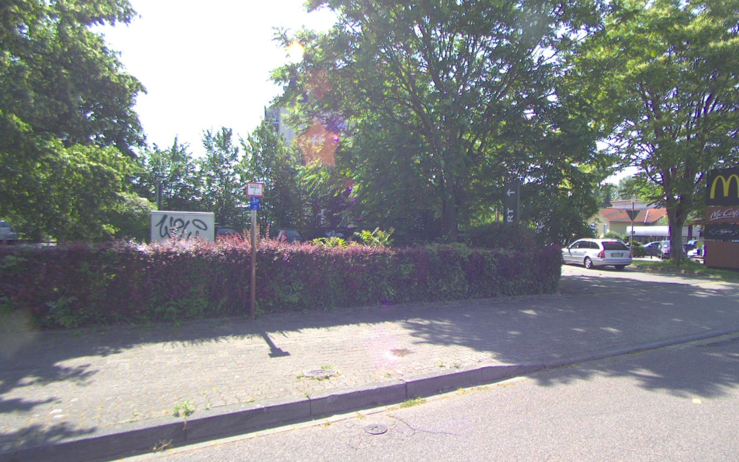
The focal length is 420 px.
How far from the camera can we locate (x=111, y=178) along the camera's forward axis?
948 cm

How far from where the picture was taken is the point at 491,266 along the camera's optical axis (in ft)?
30.8

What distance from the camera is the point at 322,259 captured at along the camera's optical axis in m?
7.28

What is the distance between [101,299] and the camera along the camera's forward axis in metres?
5.66

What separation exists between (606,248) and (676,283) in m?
5.85

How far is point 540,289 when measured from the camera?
10.5m

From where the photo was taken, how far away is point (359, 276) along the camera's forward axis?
25.2 ft

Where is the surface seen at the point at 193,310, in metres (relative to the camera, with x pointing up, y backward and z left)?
(-1.13, -6.24, 2.61)

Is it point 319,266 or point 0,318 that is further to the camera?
point 319,266

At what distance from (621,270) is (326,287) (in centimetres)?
1514

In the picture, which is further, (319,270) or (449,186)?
(449,186)

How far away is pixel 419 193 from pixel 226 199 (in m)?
16.1

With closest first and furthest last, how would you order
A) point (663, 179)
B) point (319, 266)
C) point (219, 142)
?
point (319, 266), point (663, 179), point (219, 142)

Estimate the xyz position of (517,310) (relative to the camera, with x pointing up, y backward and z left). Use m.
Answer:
(-1.46, -8.17, -2.84)

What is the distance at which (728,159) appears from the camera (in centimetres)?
1983

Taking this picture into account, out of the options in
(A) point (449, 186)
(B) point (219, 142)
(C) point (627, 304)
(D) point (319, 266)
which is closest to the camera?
(D) point (319, 266)

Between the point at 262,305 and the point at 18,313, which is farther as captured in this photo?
the point at 262,305

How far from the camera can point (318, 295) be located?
7.31 metres

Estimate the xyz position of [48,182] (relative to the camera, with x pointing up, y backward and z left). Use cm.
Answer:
(83, -750, 571)

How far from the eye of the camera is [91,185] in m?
8.54

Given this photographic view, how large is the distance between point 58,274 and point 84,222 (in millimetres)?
3518

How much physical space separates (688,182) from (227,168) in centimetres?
2662

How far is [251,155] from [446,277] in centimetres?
2134
